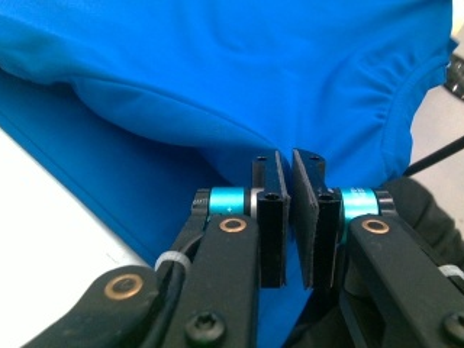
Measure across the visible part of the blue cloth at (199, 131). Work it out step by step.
Actual span ≈ 20.7 cm
Edge pixels: (7, 131), (408, 131)
Span in the image = 408 - 7 = 401 px
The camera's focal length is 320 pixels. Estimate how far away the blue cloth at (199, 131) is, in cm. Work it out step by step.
Distance = focal length × actual span / span in the image = 320 × 20.7 / 401 = 16.5 cm
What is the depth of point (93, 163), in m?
0.144
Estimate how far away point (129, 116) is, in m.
0.133
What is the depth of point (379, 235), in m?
0.071
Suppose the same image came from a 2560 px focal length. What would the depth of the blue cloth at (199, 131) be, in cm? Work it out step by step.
Distance = focal length × actual span / span in the image = 2560 × 20.7 / 401 = 132.1 cm
